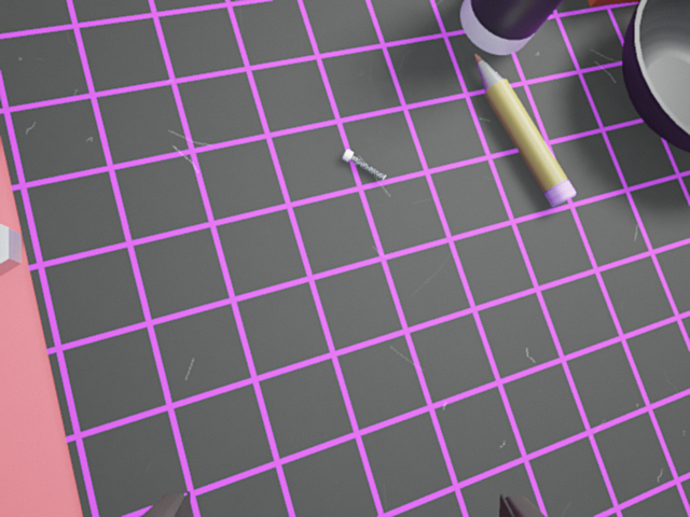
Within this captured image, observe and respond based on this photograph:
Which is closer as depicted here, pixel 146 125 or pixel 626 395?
pixel 146 125

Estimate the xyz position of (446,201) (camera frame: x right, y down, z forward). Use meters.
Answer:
(0.060, -0.033, 0.291)

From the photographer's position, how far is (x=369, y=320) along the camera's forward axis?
268 mm

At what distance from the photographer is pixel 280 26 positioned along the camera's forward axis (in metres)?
0.293

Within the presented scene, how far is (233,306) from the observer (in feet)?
0.841

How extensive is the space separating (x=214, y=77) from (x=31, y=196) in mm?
114

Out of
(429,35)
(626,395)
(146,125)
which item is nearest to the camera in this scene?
(146,125)

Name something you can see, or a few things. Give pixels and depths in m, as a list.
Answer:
- marker (524,136): 0.294 m
- bolt (361,164): 0.280 m

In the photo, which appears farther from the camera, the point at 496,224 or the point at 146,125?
the point at 496,224

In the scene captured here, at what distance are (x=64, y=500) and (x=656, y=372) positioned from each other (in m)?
0.323

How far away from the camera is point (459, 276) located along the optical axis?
283 millimetres

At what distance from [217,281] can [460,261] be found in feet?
0.447

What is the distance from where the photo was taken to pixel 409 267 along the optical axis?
0.278 metres

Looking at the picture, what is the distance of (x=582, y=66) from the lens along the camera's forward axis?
328mm

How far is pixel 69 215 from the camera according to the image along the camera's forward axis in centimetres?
25.0

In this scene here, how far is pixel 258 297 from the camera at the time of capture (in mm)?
260

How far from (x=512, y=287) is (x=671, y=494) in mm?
146

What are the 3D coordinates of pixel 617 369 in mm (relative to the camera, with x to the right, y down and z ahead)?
(159, 65, 289)
